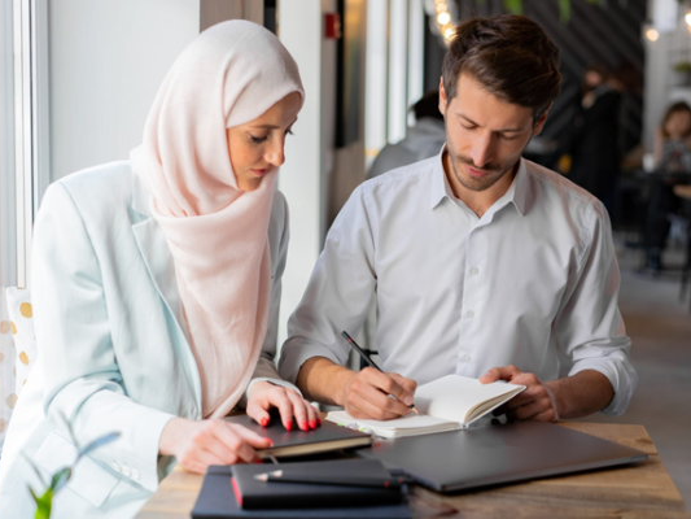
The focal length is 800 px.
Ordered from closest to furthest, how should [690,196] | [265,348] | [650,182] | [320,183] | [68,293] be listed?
[68,293], [265,348], [320,183], [690,196], [650,182]

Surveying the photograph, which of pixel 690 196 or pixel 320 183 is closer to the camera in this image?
pixel 320 183

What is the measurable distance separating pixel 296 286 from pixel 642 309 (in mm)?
4192

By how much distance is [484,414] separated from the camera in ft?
4.29

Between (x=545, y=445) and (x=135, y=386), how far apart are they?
0.68 meters

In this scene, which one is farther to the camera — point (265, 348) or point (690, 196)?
point (690, 196)

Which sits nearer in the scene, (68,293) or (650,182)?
(68,293)

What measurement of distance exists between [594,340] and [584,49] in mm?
10617

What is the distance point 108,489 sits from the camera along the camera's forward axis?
137 centimetres

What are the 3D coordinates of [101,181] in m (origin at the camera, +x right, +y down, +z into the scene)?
(-0.42, -0.13, 1.37)

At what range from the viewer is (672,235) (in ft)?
35.8

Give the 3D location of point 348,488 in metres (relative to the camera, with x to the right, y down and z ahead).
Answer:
(0.00, 0.27, 0.96)

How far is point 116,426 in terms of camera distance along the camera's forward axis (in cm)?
125

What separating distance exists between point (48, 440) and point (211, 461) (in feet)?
1.49

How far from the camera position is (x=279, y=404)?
4.22ft

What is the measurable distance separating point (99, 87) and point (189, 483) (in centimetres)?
119

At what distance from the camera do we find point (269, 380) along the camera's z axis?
4.76 feet

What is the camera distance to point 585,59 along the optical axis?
11467 millimetres

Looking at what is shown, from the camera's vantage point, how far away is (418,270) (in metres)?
1.75

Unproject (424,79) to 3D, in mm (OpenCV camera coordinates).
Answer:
(1146, -2601, 11573)

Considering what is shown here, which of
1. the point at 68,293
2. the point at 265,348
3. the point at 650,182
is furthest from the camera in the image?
the point at 650,182

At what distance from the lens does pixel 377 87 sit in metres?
7.04

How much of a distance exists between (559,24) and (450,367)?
1073cm
